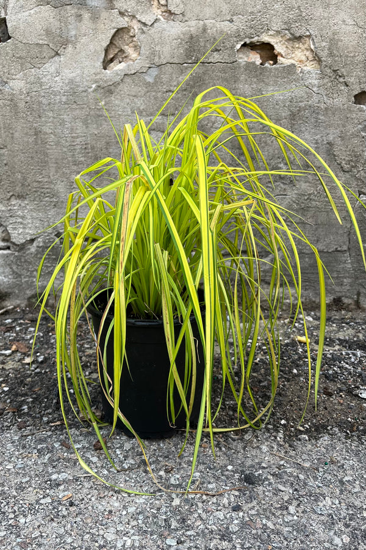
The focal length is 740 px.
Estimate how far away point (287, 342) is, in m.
1.320
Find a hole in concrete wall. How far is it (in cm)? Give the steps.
Position in the image: (280, 51)
Endpoints: (236, 46), (316, 54)
Size in the image = √((316 − 236)² + (54 − 46)²) = 80 px
Physical size ≈ 14.3 cm
Distance from the camera = focal length × physical size ÷ size in the image = 740 × 14.3 ÷ 80 = 132.3 cm
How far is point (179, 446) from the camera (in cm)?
104.6
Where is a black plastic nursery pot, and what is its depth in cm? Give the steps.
Position in the image: (147, 375)
Endpoints: (105, 291), (169, 436)
Size in the image = √((169 − 105)² + (436 − 291)²) = 158 px
Physical size ≈ 22.1 cm
Distance from the camera = focal length × physical size ÷ size in the image = 740 × 22.1 ÷ 158 = 103.5 cm
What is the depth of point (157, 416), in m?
1.039
